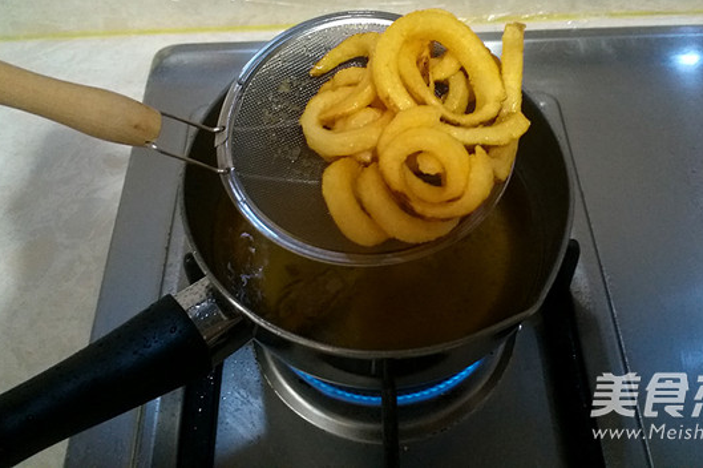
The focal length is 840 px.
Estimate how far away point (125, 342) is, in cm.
33.8
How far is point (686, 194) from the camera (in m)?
0.47
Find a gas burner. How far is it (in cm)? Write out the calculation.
Position in the image: (370, 402)
Edges: (282, 399), (487, 396)
Span in pixels = sqrt((487 - 282)^2 + (399 - 396)^2) = 205 px
Actual span: about 9.8 cm
Depth = focal length * actual span / span in pixels = 840 * 9.8 / 205 = 40.2 cm
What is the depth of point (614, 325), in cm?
42.1
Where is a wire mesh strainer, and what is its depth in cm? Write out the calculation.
Position in the image: (285, 149)
Edges: (263, 48), (340, 263)
Span in pixels = sqrt((340 - 263)^2 + (263 - 48)^2) = 228 px
Actual span: about 11.6 cm
Depth = focal length * actual span / span in pixels = 840 * 11.6 / 228 = 42.7 cm
